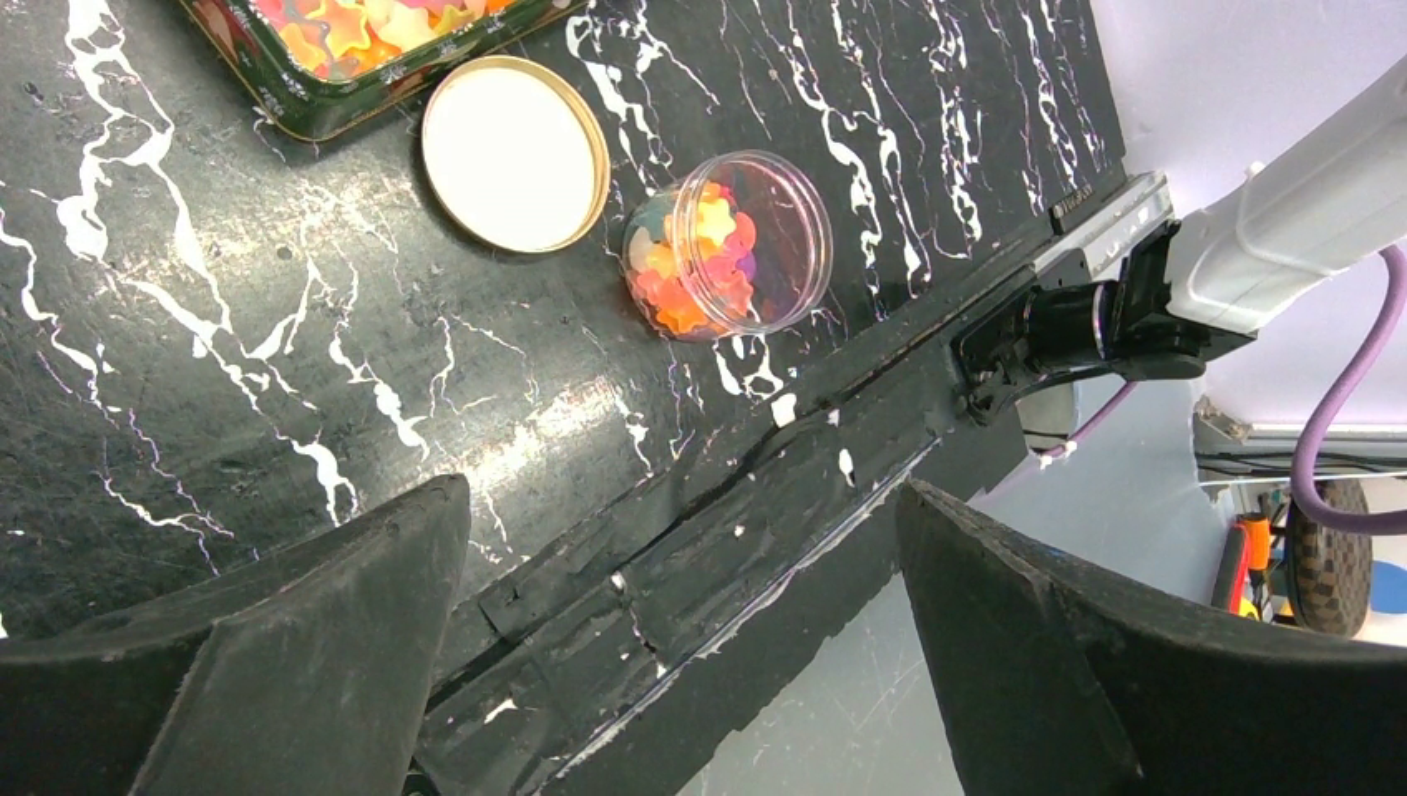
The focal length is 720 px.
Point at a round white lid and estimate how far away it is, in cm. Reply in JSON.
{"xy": [510, 131], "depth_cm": 31.7}
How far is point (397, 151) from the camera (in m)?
0.292
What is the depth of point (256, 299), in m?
0.262
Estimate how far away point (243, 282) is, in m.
0.260
